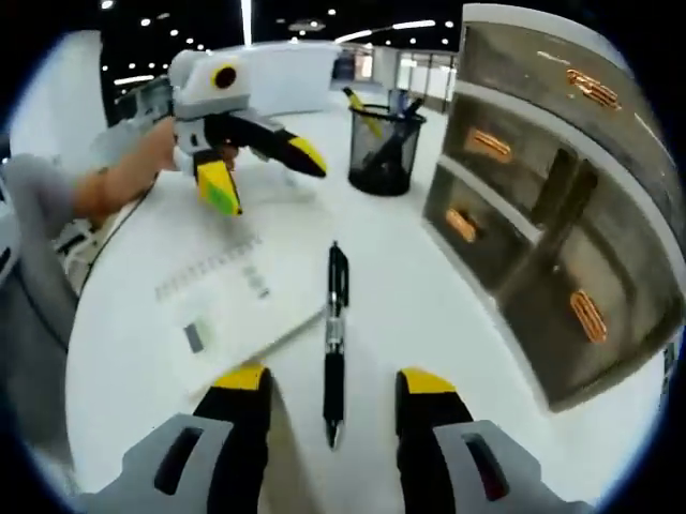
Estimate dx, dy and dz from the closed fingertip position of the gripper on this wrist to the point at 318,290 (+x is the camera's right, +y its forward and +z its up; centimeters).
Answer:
(-2.4, 2.4, 3.8)

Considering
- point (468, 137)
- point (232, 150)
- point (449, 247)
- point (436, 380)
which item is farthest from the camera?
point (232, 150)

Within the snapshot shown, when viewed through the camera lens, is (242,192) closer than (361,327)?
No

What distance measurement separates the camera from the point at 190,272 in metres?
0.155

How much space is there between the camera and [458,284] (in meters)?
0.169

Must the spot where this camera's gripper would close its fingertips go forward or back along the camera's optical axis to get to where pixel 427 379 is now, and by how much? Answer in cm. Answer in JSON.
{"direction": "back", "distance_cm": 4.1}

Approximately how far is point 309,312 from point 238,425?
0.277 feet

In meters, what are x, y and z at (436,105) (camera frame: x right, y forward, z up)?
(2.388, 4.054, 3.832)

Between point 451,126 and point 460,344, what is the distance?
0.554 ft

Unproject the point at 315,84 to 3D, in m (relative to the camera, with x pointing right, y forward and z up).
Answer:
(-0.065, 0.525, 0.550)

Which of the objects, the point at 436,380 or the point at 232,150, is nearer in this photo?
the point at 436,380

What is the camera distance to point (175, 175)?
307 millimetres

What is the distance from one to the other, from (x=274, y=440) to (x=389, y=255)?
0.161 metres

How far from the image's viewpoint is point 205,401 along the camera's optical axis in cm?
7.0

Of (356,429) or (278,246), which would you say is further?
(278,246)

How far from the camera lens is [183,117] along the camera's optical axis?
0.144m

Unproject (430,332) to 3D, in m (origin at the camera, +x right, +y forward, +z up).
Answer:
(0.064, 0.141, -0.046)

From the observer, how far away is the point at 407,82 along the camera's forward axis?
12.730ft

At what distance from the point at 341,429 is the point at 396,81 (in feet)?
19.575

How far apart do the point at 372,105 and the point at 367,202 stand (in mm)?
134

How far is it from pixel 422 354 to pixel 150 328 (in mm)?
201

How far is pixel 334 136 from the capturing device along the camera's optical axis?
41.3cm

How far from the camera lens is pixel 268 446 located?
0.090m

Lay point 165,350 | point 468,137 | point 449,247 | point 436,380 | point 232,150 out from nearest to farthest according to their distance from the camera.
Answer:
point 436,380
point 165,350
point 468,137
point 449,247
point 232,150

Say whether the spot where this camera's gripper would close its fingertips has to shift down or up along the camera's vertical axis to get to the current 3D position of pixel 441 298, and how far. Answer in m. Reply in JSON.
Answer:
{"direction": "up", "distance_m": 0.030}

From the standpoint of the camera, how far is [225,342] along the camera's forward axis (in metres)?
0.119

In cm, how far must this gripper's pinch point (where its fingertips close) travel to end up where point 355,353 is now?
0.4
